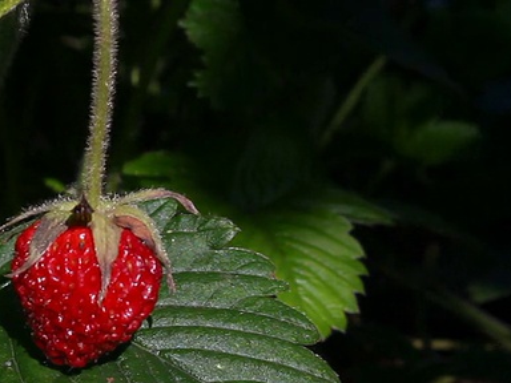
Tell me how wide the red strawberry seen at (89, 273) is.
0.6 inches.
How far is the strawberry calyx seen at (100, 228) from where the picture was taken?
6.4 inches.
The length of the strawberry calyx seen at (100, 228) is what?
0.7 inches.
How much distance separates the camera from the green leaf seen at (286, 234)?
8.6 inches.
